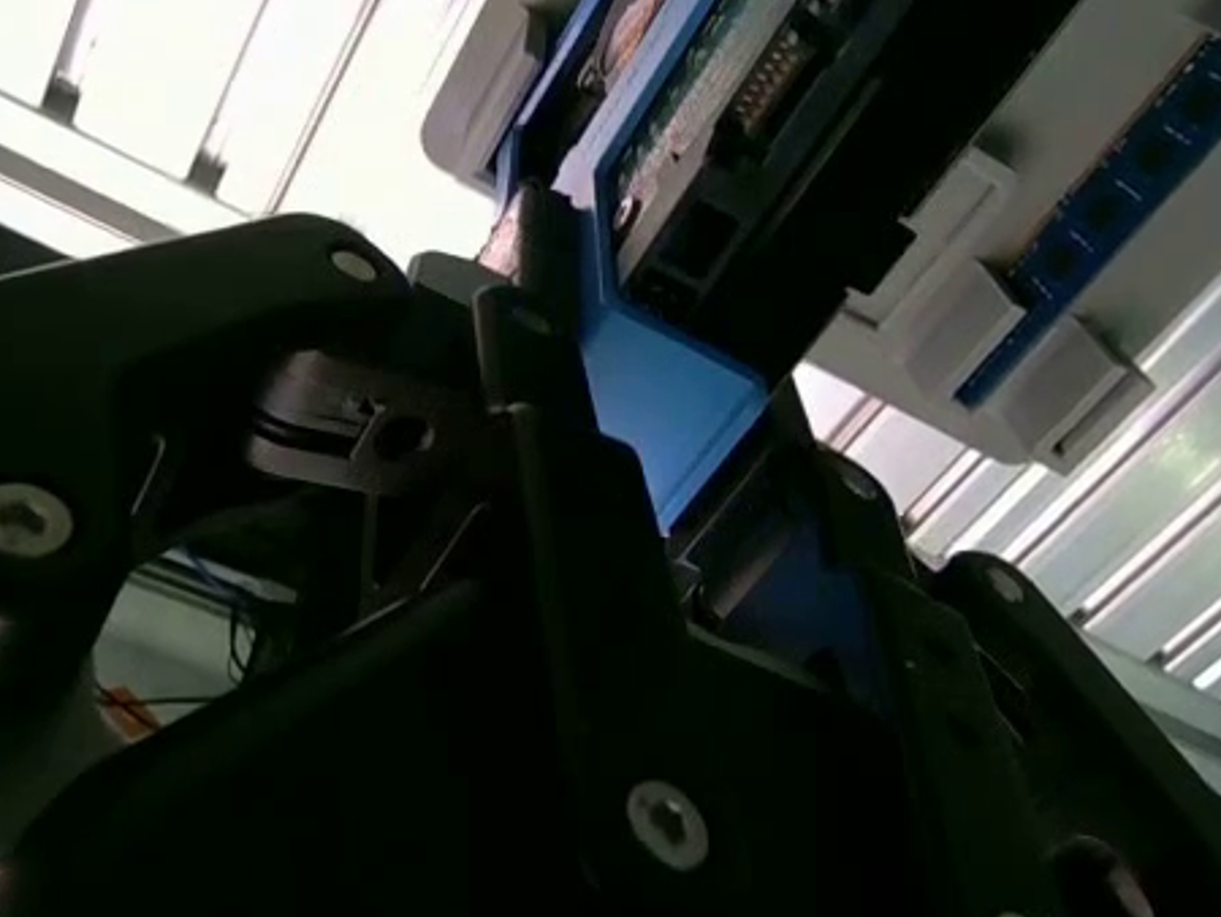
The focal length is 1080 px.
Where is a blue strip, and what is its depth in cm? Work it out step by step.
Location: (1192, 115)
Edge pixels: (1127, 135), (1179, 182)
Span in the image = √((1179 − 1127)² + (182 − 135)²) = 70 px
Real span ≈ 1.8 cm
Distance = focal length × real span / span in the image = 1080 × 1.8 / 70 = 27.8 cm
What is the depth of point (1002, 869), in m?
0.073
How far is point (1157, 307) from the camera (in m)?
0.292
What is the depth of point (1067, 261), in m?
0.270
